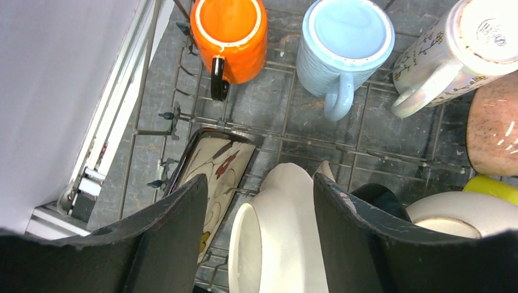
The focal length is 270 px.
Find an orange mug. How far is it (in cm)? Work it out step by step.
Pixel: (229, 21)
Endpoints: (198, 50), (266, 50)
Apparent size = 266 − 198 = 68 px
True size ≈ 7.7 cm
Distance from the camera = focal length × true size ÷ apparent size = 270 × 7.7 ÷ 68 = 30.6 cm
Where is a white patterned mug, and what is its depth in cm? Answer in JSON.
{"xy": [463, 54], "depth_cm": 24.9}
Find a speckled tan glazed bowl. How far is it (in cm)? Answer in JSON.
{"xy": [492, 134], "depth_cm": 28.9}
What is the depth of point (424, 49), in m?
0.291
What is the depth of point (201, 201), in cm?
13.0
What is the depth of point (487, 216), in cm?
26.1
